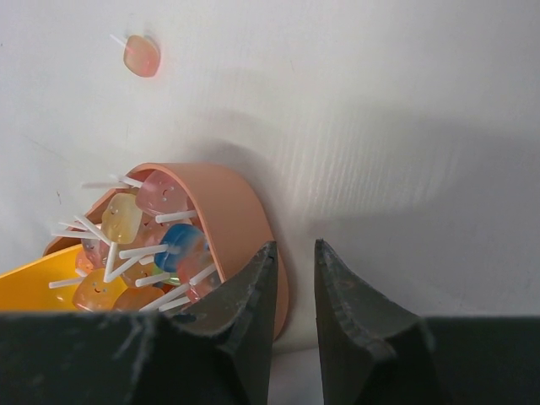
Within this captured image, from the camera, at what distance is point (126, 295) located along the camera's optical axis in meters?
0.176

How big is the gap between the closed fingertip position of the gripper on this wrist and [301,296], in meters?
0.035

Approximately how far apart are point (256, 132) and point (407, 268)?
95 mm

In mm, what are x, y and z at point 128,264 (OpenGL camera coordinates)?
(-63, -28, -167)

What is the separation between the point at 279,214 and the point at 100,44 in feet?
0.628

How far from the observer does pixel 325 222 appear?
16.0 centimetres

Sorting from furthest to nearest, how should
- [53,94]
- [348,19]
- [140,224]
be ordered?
[53,94]
[140,224]
[348,19]

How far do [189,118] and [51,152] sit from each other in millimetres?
194

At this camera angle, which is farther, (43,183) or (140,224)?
(43,183)

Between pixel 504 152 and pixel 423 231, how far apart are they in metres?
0.038

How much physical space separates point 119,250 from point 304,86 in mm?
111

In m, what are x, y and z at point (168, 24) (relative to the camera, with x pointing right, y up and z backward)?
(-0.058, 0.103, -0.215)

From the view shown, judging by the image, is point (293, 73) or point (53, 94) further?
point (53, 94)

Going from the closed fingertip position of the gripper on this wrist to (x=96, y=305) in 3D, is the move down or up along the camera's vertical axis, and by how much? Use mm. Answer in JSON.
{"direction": "down", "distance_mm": 29}

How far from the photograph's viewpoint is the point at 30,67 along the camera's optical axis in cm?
34.5

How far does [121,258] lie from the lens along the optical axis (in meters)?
0.170

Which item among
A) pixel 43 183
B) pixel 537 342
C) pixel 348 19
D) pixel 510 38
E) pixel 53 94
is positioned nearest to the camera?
pixel 537 342

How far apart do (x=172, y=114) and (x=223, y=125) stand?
4.3 centimetres

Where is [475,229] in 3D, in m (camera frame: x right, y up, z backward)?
(0.071, -0.009, -0.120)

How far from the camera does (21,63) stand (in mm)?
359

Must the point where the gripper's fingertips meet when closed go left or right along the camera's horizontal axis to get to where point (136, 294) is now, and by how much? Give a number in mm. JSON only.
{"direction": "left", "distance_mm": 73}

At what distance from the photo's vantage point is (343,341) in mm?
60

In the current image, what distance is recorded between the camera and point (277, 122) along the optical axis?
17.1 centimetres

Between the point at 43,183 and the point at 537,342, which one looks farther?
the point at 43,183

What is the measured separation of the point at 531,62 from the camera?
105 millimetres

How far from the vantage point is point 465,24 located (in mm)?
116

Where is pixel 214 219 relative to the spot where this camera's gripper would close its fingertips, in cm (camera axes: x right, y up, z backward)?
(-3.3, 1.2, -0.1)
